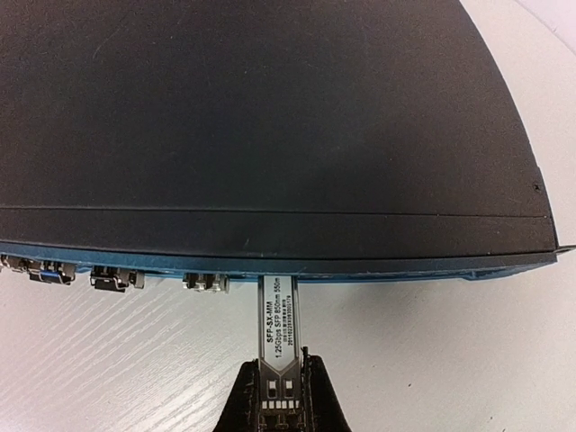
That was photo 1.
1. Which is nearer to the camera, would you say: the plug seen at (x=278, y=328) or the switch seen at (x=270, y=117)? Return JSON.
{"estimate": "plug"}
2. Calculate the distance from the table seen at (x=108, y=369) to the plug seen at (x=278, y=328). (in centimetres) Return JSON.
{"estimate_cm": 9.7}
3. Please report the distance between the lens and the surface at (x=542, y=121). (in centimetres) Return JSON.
{"estimate_cm": 17.7}
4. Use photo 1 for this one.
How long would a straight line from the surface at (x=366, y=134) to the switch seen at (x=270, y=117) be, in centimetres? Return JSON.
{"estimate_cm": 3.8}
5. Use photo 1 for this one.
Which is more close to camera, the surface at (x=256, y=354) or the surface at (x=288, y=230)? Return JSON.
{"estimate": "surface at (x=288, y=230)"}
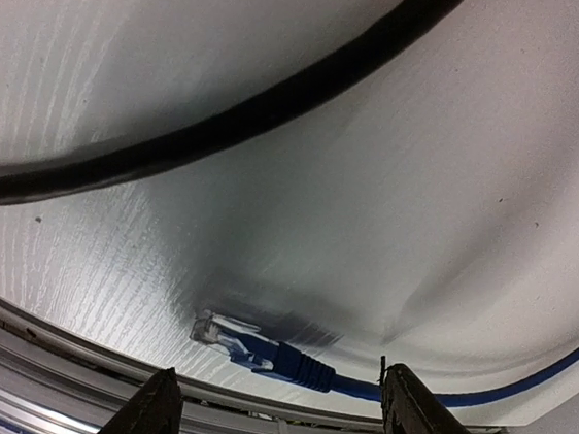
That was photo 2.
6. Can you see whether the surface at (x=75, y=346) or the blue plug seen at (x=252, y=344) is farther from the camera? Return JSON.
{"estimate": "surface at (x=75, y=346)"}
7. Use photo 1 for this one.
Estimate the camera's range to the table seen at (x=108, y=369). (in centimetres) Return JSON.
{"estimate_cm": 12.2}
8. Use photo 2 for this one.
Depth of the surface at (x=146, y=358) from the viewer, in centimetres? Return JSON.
{"estimate_cm": 10.5}
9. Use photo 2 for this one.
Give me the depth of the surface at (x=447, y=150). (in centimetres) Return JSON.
{"estimate_cm": 6.7}
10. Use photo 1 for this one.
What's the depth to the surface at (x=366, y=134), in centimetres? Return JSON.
{"estimate_cm": 11.4}
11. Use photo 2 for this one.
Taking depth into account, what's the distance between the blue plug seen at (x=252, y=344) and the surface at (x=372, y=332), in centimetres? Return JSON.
{"estimate_cm": 3.8}
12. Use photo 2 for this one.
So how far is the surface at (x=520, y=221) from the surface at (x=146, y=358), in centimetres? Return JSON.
{"estimate_cm": 12.1}
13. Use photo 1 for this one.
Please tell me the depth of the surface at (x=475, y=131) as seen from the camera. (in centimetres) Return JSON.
{"estimate_cm": 11.7}
